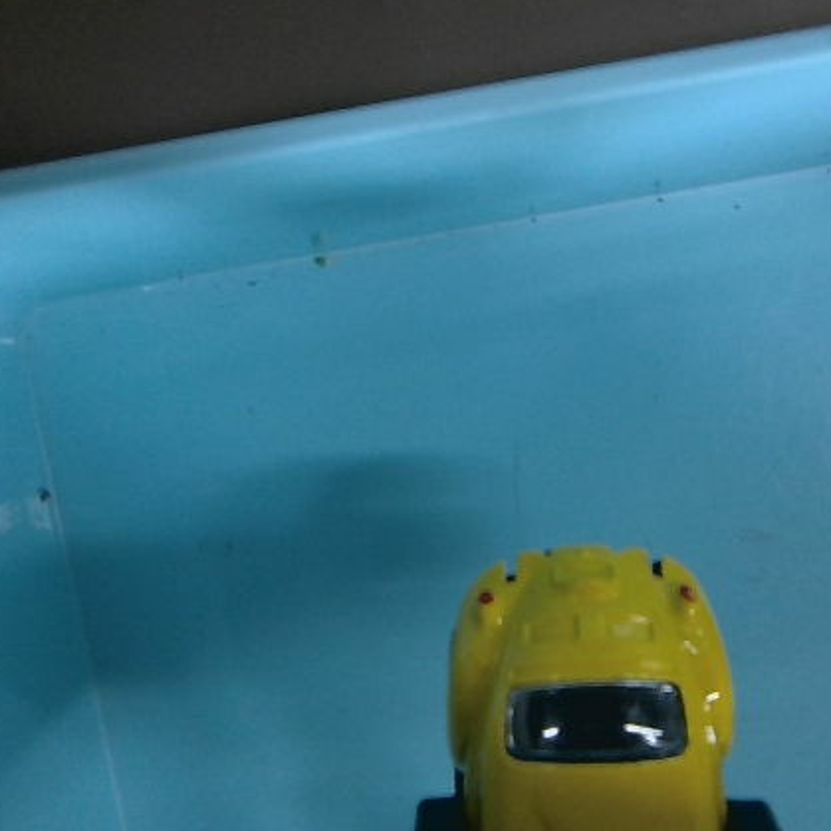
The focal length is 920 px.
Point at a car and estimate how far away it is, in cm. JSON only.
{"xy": [592, 693], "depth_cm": 11.9}
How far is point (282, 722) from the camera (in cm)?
23.4
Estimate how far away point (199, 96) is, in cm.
22.3
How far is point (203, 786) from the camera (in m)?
0.235
